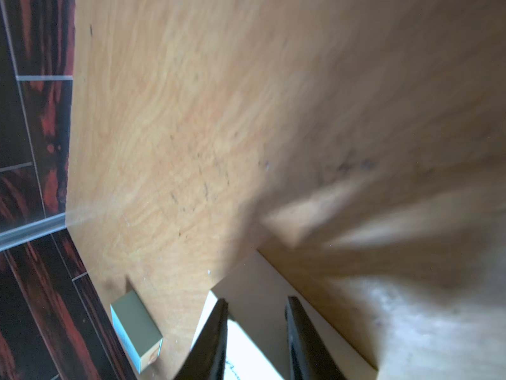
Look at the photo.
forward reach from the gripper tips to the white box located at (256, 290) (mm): 11
